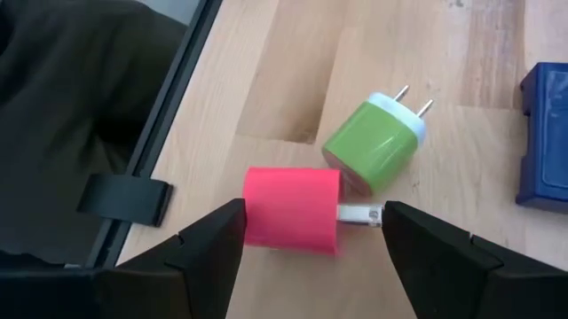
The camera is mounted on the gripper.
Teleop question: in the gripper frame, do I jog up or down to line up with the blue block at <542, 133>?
Move up.

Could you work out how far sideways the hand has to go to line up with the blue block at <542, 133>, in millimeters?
Looks like 88 millimeters to the right.

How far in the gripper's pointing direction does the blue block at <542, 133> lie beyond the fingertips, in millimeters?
10 millimeters forward.

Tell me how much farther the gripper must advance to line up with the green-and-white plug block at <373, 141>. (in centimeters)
Something like 1.0 centimeters.

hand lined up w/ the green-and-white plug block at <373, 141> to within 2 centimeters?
no

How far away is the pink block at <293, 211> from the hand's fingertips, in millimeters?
Approximately 8 millimeters.

